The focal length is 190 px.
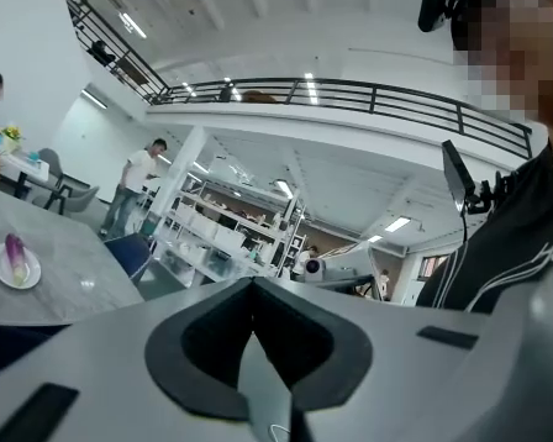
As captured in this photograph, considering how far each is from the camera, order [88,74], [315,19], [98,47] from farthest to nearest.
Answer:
[315,19] > [98,47] > [88,74]

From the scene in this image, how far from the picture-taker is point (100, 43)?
6.391ft

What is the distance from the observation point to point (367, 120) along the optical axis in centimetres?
214.7

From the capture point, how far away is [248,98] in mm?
3265

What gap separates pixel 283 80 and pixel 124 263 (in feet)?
12.405

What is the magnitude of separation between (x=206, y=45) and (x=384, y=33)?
16.829 feet

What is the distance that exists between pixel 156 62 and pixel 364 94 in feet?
24.901

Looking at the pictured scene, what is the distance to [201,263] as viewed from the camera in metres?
2.540

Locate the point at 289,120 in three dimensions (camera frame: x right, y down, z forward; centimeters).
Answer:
(22.2, -145.4, 247.9)

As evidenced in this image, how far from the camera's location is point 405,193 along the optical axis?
282.6 centimetres

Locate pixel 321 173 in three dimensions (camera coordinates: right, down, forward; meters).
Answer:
(0.922, -0.934, 3.664)

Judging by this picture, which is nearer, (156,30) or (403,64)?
(403,64)

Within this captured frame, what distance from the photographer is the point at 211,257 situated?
256.1 cm

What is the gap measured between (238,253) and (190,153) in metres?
1.953

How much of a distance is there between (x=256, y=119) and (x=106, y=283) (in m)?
2.855

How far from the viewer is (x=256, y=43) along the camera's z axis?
3.789 meters

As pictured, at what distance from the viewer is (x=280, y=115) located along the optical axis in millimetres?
2434

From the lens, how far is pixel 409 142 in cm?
204.1

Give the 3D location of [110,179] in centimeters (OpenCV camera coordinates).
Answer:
(-502.9, -108.3, 426.7)

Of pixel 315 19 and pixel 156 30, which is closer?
pixel 315 19

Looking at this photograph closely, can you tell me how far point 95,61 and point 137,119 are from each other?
179.4 centimetres

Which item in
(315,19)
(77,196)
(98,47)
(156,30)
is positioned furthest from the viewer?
(156,30)

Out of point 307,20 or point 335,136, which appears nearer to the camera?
point 335,136
